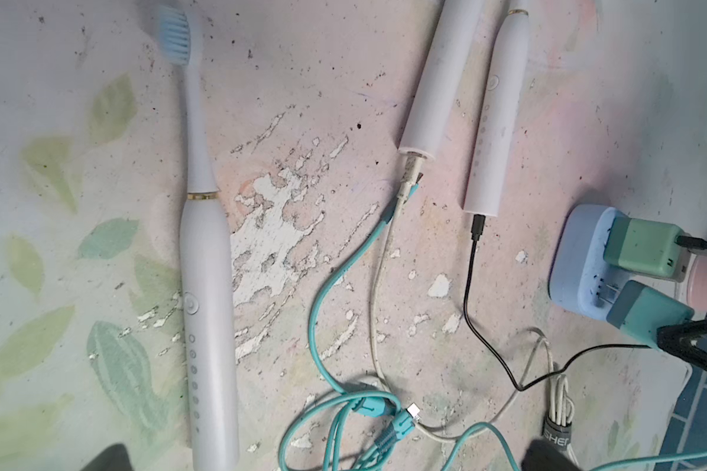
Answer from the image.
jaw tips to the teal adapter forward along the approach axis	190 millimetres.
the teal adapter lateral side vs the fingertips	Right.
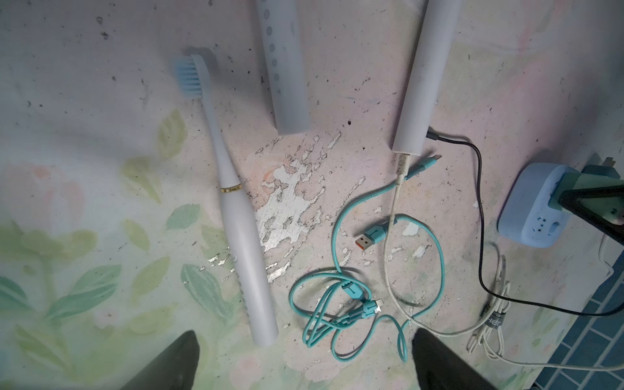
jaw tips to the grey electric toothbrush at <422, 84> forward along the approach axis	135 millimetres.
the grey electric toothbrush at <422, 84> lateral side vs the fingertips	Right.
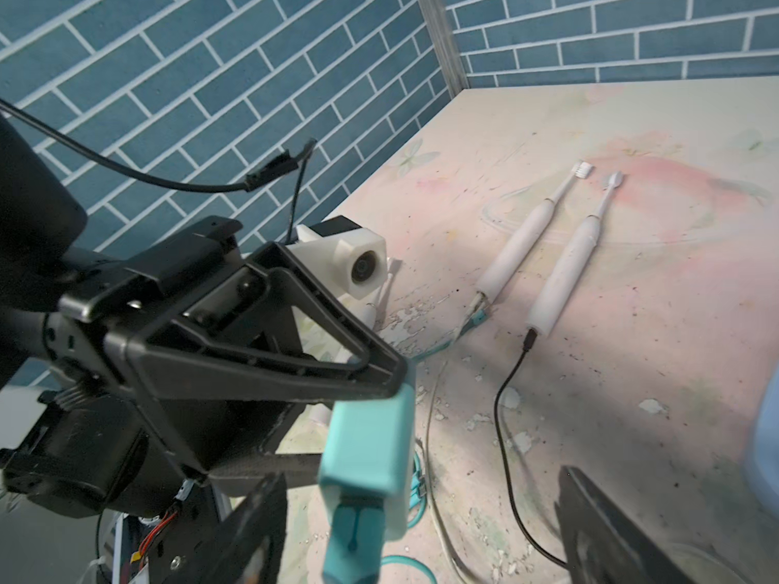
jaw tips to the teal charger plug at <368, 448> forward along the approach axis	14 millimetres.
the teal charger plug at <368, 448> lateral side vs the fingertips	Left.
